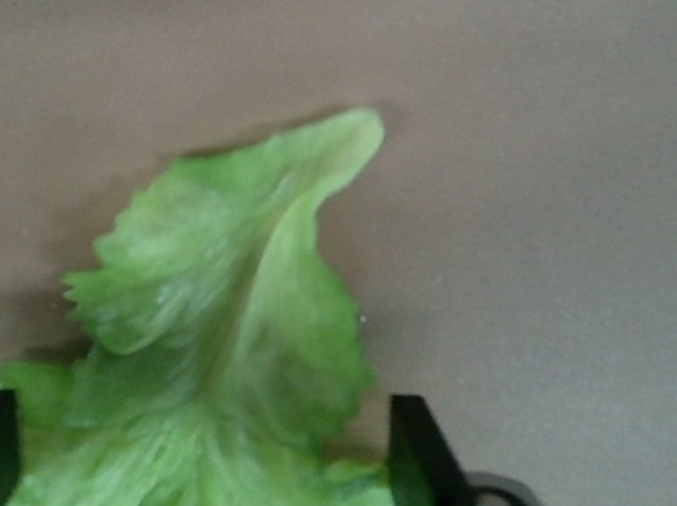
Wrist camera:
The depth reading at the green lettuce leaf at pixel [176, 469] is 6 in.
